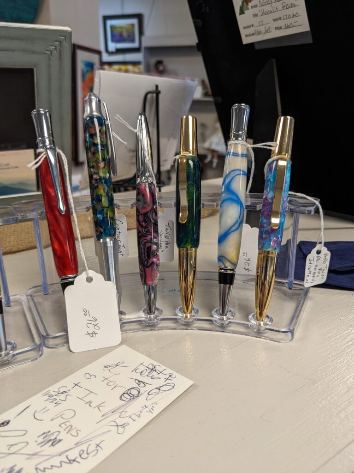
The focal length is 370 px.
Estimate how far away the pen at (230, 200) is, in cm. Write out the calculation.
Opposite edges: (241, 104), (222, 321)
True size across the view: about 13.6 cm
Size in pixels = sqrt((241 - 222)^2 + (321 - 104)^2) = 218 px
Depth = focal length * true size / size in pixels = 370 * 13.6 / 218 = 23.1 cm
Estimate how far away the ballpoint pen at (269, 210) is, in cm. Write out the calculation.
Opposite edges: (283, 116), (261, 329)
True size across the view: about 12.9 cm
Size in pixels = sqrt((283 - 261)^2 + (329 - 116)^2) = 214 px
Depth = focal length * true size / size in pixels = 370 * 12.9 / 214 = 22.3 cm
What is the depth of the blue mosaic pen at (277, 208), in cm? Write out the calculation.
Opposite edges: (283, 116), (261, 325)
True size across the view: about 12.7 cm
Size in pixels = sqrt((283 - 261)^2 + (325 - 116)^2) = 210 px
Depth = focal length * true size / size in pixels = 370 * 12.7 / 210 = 22.4 cm
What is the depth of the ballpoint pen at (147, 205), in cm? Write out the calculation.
Opposite edges: (143, 113), (151, 320)
True size across the view: about 12.9 cm
Size in pixels = sqrt((151 - 143)^2 + (320 - 113)^2) = 207 px
Depth = focal length * true size / size in pixels = 370 * 12.9 / 207 = 23.1 cm
